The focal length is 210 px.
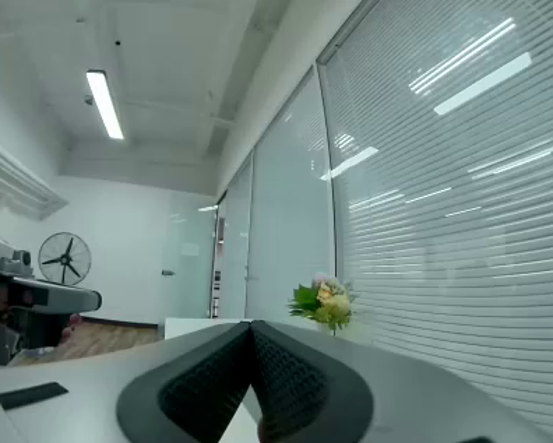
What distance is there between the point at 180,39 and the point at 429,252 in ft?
9.118

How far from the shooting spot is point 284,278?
4.028 feet

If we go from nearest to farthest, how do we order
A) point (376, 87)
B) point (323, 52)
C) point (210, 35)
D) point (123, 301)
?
point (376, 87) < point (323, 52) < point (210, 35) < point (123, 301)

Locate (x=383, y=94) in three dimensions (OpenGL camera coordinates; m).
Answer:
(0.417, 0.483, -0.701)

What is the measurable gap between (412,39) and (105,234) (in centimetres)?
370.5

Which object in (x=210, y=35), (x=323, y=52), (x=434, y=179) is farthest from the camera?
(x=210, y=35)

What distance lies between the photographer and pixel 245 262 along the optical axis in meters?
1.936

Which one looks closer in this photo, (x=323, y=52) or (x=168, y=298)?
(x=323, y=52)

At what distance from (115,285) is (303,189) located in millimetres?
3030

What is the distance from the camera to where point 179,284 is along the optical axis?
2.943m

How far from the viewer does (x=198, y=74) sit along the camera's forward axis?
2.246 metres

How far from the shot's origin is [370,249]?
70.1cm

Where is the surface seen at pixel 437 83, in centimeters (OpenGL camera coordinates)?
(49.3, 40.9, -48.9)

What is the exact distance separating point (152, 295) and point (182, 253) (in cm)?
76.8

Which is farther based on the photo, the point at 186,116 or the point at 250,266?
the point at 186,116

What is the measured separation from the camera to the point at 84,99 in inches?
83.20

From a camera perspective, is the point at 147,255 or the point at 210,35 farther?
the point at 147,255

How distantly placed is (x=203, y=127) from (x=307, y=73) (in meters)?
2.521

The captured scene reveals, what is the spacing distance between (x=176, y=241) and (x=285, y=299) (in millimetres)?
2418

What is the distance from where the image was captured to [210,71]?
7.277 ft

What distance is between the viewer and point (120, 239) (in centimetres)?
265.8

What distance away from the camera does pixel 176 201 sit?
310.3 cm

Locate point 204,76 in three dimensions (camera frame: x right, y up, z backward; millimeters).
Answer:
(-887, 1837, -2267)
